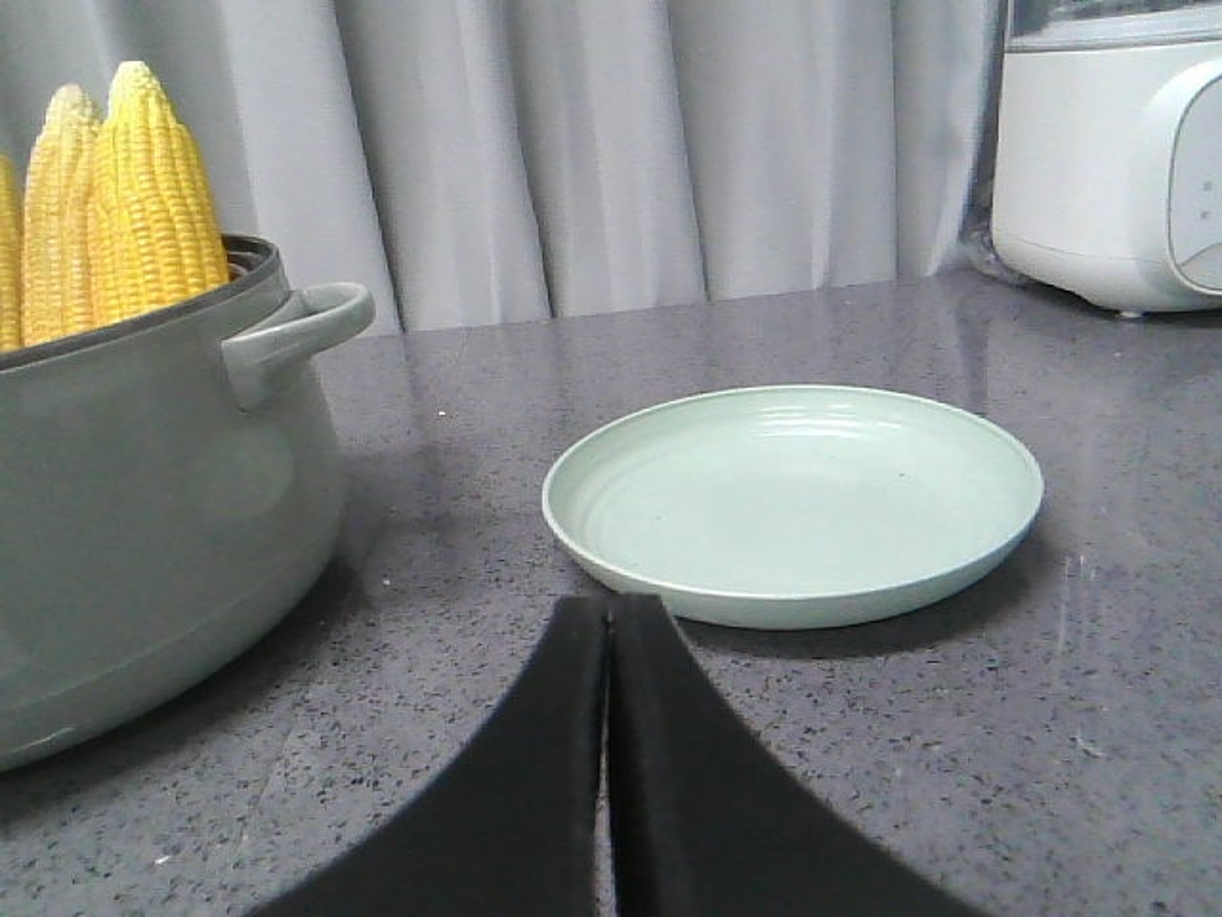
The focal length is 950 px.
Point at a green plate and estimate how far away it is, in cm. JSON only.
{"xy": [795, 491], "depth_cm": 42.2}
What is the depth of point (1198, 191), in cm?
54.3
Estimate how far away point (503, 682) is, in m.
0.327
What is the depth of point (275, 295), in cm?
34.4
